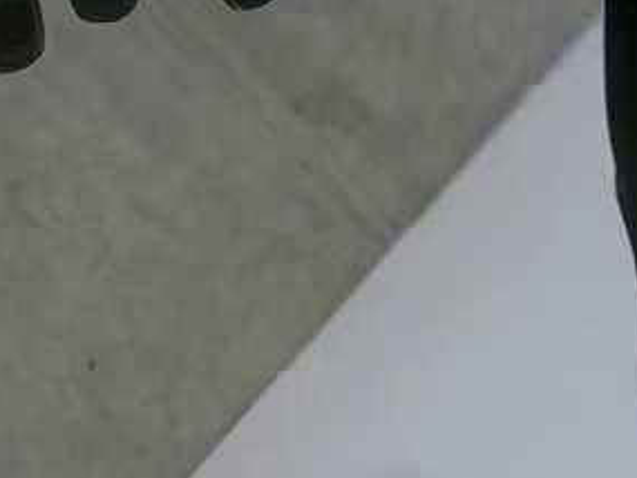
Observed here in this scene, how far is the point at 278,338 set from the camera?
601 mm

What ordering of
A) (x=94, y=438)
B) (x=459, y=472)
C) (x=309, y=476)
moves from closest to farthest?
1. (x=459, y=472)
2. (x=309, y=476)
3. (x=94, y=438)

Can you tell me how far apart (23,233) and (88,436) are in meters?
0.136

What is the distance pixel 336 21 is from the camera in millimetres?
625

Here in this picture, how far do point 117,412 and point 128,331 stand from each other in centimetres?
5.3

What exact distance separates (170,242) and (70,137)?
0.299 ft

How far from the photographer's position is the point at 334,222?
0.619 metres

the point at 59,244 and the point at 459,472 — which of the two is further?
the point at 59,244

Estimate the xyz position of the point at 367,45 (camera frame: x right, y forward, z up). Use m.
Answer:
(0.033, 0.633, 0.133)

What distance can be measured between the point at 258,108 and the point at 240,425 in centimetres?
21.4

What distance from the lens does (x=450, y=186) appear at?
2.109 ft

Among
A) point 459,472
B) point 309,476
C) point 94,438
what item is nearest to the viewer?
point 459,472

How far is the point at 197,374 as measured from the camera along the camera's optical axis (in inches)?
22.83

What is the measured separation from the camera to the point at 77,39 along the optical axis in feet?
1.838

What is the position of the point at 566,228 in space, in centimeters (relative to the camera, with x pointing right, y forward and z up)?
(12.9, 46.6, 0.4)

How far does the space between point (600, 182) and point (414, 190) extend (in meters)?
0.179

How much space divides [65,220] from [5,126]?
0.067 meters

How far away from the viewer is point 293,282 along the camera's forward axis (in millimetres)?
607

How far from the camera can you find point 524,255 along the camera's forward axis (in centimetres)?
47.6

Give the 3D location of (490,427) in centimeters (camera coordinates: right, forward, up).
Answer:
(7.4, 37.7, -8.2)

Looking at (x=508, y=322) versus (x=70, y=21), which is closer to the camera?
(x=508, y=322)

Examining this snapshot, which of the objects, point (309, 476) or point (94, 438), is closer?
point (309, 476)

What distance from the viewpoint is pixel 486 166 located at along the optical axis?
0.622m
